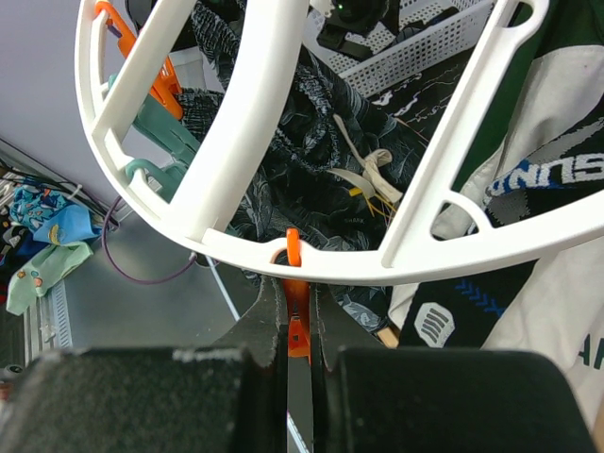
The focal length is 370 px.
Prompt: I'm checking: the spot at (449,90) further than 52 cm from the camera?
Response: yes

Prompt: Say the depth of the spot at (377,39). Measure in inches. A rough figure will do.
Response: 31 in.

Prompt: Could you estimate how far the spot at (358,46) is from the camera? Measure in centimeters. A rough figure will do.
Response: That's 65 cm.

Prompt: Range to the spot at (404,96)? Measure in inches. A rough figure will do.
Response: Looks like 28 in.

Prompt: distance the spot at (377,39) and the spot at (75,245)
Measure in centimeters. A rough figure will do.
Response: Somewhere around 83 cm.

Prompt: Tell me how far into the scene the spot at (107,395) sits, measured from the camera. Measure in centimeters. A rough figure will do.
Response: 3 cm from the camera.

